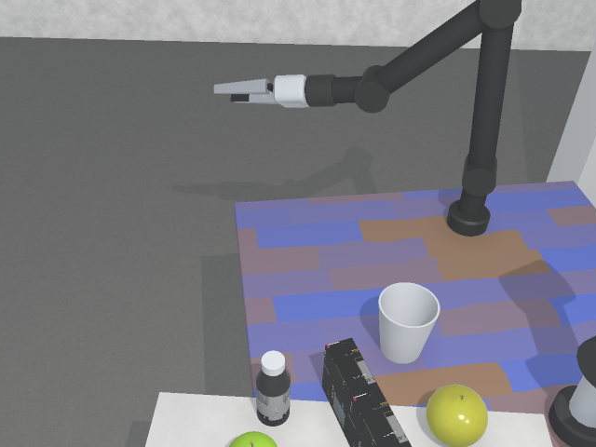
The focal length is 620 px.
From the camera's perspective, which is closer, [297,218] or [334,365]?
[334,365]

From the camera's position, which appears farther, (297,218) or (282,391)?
(297,218)

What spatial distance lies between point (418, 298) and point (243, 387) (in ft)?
2.671

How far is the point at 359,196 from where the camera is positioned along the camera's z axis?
124.7cm

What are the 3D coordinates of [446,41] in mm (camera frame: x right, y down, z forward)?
(229, -281, 958)

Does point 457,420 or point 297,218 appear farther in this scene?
point 297,218

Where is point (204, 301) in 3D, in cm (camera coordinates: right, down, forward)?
(-27.5, 22.8, 183.8)

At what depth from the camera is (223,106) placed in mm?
2709

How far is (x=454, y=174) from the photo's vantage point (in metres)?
2.366

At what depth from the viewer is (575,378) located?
0.919 m

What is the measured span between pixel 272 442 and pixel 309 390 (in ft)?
0.442

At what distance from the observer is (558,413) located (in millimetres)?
835

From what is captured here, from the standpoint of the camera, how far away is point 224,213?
2.151m

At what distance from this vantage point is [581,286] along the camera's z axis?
1.067 m

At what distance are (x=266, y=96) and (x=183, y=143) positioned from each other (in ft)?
4.487

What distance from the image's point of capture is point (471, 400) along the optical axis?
80.0 cm

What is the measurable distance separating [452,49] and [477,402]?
531 mm
